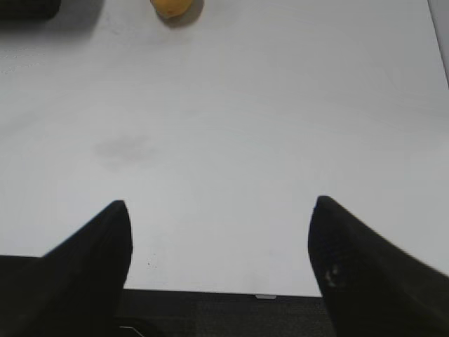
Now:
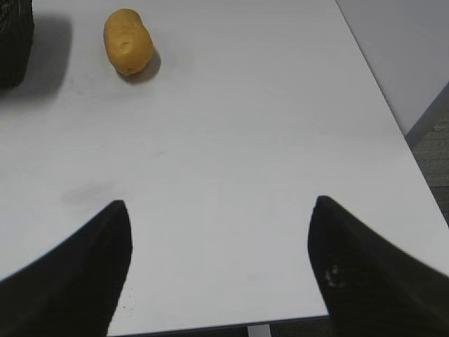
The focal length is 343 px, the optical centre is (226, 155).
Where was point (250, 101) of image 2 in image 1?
[296, 63]
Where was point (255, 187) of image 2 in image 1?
[287, 161]
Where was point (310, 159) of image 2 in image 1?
[350, 138]
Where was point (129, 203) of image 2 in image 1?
[160, 162]
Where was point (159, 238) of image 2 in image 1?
[186, 202]
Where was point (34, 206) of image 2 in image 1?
[68, 153]
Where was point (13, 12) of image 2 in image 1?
out of view
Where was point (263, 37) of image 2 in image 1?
out of view
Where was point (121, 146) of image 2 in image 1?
[156, 99]
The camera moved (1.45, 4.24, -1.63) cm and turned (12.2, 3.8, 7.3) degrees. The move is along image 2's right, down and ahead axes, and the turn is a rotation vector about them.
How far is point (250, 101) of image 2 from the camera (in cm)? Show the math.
Same point in image 1: (296, 63)
Lens distortion: small
With the camera's turn undone = (296, 63) rotated by (-12.2, -3.8, -7.3) degrees = (263, 132)
Parallax in y = 132 - 101 = 31 px
Pixels from centre = 132 - 155 = -23 px
Depth = (focal length * move down - pixels from centre * move ahead) / parallax = (343 * 4.24 - (-23) * (-1.63)) / 31 = (1454.32 - 37.49) / 31 = 1416.83 / 31 = 45.7 cm
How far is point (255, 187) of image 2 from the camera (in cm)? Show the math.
Same point in image 1: (287, 161)
Lens distortion: small
With the camera's turn undone = (287, 161) rotated by (-12.2, -3.8, -7.3) degrees = (270, 228)
Parallax in y = 228 - 187 = 41 px
Pixels from centre = 228 - 155 = 73 px
Depth = (focal length * move down - pixels from centre * move ahead) / parallax = (343 * 4.24 - 73 * (-1.63)) / 41 = (1454.32 - (-118.99)) / 41 = 1573.31 / 41 = 38.4 cm
